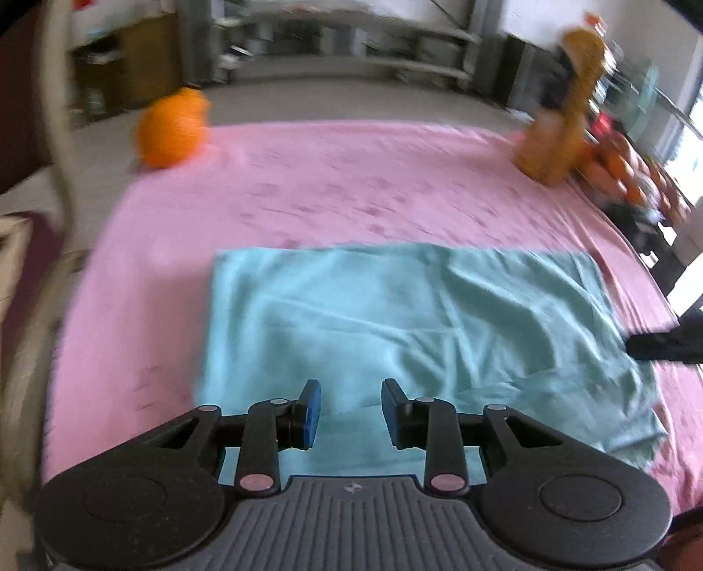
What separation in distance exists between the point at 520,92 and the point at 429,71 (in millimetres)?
632

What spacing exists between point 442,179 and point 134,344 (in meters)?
0.365

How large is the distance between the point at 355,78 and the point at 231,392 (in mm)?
2271

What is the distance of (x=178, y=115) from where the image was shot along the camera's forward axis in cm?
29.8

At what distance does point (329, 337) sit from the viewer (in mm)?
220

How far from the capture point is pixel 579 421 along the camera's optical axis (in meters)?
0.196

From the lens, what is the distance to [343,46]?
1.518 metres

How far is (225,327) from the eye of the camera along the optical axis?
0.207 metres

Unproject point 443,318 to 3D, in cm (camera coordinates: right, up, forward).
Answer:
(6.7, -0.6, 24.3)

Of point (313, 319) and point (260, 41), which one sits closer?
point (313, 319)

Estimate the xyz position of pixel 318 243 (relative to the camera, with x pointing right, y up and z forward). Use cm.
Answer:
(-3.2, 5.8, 27.8)

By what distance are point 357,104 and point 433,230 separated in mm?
1535

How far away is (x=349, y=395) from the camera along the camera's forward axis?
0.199 metres

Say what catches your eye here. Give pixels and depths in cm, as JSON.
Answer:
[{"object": "pink sheet", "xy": [352, 175], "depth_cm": 35.0}, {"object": "yellow-brown plush", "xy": [558, 123], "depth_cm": 32.6}, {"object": "light blue garment", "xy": [395, 316], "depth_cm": 23.9}, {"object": "orange round toy", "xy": [174, 127], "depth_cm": 29.9}]

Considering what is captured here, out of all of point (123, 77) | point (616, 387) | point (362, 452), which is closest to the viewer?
point (362, 452)

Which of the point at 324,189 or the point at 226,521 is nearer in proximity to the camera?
the point at 226,521

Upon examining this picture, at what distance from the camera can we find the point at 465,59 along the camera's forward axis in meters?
1.600

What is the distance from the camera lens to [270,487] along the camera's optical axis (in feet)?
0.193
